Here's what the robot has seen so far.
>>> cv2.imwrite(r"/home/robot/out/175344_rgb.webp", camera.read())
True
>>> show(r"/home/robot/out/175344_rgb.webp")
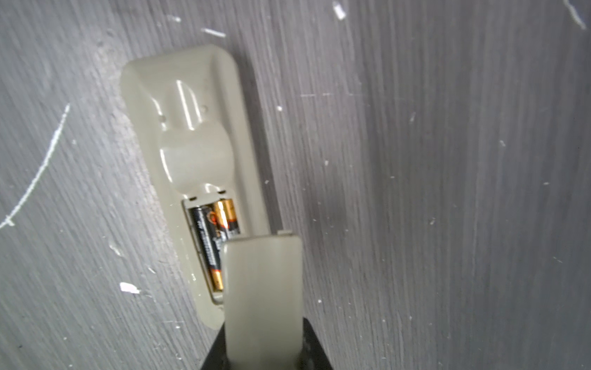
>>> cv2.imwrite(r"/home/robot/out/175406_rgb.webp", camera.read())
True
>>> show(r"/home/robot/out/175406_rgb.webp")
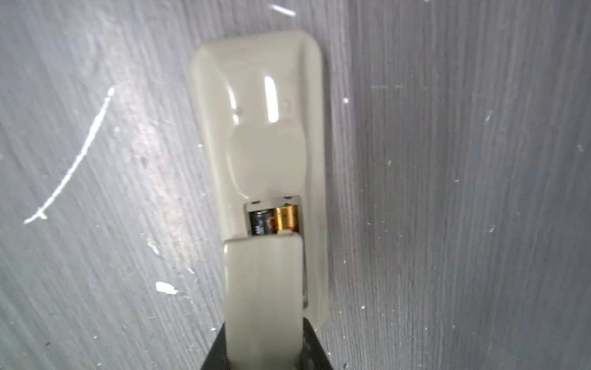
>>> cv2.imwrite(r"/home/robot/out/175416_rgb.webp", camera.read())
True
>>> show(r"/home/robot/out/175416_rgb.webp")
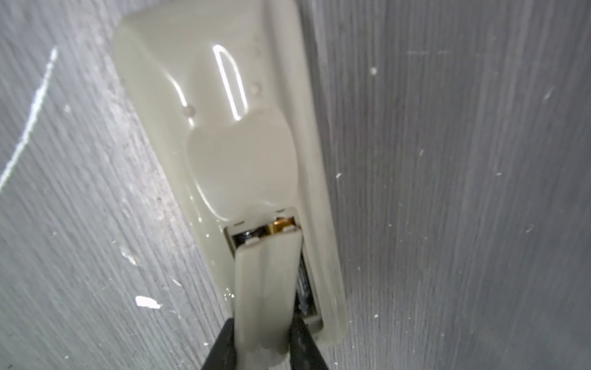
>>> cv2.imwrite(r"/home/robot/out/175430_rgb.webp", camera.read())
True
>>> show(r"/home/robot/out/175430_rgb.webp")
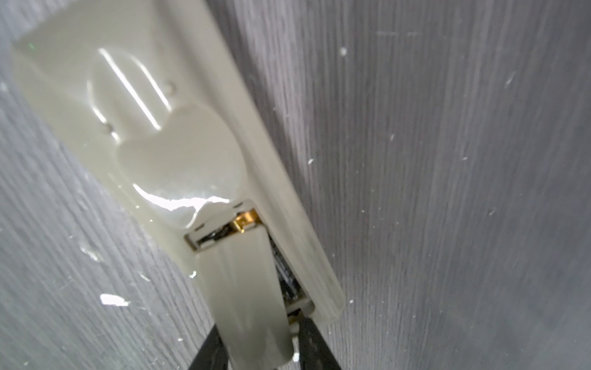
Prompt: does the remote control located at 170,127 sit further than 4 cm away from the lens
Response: Yep.

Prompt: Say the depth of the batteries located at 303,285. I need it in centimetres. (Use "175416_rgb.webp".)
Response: It's roughly 8.8 cm from the lens.

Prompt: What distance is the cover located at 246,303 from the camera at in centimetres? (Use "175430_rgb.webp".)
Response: It's 7.6 cm away.

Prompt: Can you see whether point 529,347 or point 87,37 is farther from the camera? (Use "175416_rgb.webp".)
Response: point 529,347

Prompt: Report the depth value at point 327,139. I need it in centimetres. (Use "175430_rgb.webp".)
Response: The camera is 9.3 cm from point 327,139.

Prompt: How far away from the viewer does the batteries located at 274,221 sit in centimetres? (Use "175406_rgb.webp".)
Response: About 9.6 cm.

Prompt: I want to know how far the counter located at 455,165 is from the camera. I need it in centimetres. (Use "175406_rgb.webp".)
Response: The counter located at 455,165 sits about 13.2 cm away.

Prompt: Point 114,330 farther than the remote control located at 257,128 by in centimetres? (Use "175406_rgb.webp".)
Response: Point 114,330 is 3.8 cm farther back.

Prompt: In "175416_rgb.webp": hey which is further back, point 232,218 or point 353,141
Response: Probably point 353,141.

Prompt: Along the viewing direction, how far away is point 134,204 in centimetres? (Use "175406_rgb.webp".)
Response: It's roughly 10.6 cm from the lens.

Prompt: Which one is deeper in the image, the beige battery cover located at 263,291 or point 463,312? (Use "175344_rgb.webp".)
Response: Point 463,312 is farther.

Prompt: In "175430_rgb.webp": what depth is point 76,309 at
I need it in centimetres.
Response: I'd say 9.0 cm.

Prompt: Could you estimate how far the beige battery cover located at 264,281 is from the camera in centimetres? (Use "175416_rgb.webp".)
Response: The beige battery cover located at 264,281 sits about 7.5 cm away.

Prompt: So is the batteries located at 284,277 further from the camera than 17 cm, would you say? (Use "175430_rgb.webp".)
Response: Nope.

